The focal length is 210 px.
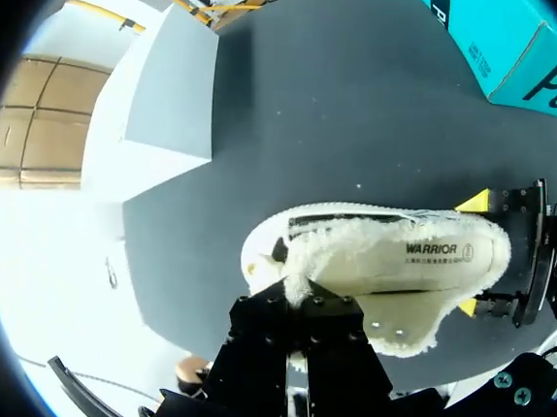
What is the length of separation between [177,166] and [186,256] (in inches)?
5.80

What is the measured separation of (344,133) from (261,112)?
114 mm

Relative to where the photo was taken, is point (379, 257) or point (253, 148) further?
point (253, 148)

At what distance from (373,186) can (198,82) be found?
0.288m

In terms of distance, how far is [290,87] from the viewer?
0.230m

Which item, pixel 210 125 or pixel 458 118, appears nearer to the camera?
pixel 458 118

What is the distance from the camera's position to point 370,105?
7.39 inches

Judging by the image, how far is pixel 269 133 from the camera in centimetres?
24.3

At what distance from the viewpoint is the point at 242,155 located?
0.856 ft

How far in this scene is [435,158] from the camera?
15.8 centimetres

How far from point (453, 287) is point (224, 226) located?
0.278 metres

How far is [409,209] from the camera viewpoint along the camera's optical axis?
0.563 ft

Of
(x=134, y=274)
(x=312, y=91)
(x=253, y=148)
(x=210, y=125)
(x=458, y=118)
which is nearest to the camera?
(x=458, y=118)

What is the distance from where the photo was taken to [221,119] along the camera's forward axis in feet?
0.916

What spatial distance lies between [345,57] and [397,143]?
131mm

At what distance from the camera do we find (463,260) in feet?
0.408

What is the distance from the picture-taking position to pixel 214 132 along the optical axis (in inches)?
11.21

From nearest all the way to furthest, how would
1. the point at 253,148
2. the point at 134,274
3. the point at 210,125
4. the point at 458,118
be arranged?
1. the point at 458,118
2. the point at 253,148
3. the point at 210,125
4. the point at 134,274

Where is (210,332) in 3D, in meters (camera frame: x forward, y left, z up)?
(0.300, 0.124, -0.217)

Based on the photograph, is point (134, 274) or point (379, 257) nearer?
point (379, 257)

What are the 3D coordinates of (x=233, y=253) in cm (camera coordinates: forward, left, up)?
(26.7, 6.1, -6.0)

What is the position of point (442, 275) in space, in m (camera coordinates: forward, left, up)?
(0.133, -0.144, -0.062)
